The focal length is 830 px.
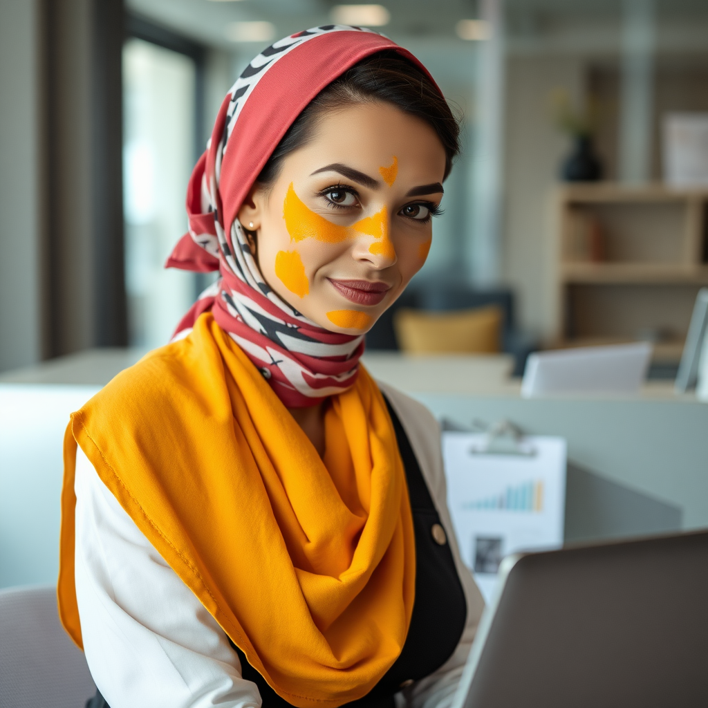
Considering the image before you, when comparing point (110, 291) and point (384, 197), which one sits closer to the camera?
point (384, 197)

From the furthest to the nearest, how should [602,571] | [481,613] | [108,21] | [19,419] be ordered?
[108,21]
[19,419]
[481,613]
[602,571]

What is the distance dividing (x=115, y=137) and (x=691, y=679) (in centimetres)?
333

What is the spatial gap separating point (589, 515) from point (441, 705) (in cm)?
63

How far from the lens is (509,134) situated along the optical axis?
235 inches

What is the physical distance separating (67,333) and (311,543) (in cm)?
284

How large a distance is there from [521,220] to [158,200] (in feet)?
8.42

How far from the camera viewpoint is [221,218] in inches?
38.7

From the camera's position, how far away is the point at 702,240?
5.38m

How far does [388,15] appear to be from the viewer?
5887 mm

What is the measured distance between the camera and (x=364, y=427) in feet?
3.35

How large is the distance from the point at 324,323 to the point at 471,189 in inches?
214

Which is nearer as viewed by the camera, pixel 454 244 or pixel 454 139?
pixel 454 139

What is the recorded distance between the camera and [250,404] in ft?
3.07

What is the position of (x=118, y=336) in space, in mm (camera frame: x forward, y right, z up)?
(3625, -1027, 77)

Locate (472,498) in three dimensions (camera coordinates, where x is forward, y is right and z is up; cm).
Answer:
(149, 21, -26)

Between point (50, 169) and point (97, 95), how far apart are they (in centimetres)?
36

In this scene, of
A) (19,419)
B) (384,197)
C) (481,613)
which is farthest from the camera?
(19,419)

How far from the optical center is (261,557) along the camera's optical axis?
85cm

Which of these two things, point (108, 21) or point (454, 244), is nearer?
point (108, 21)

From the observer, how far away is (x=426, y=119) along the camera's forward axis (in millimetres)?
884

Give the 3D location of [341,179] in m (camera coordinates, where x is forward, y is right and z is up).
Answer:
(0.85, -0.01, 0.18)

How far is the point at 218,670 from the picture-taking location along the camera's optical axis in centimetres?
78
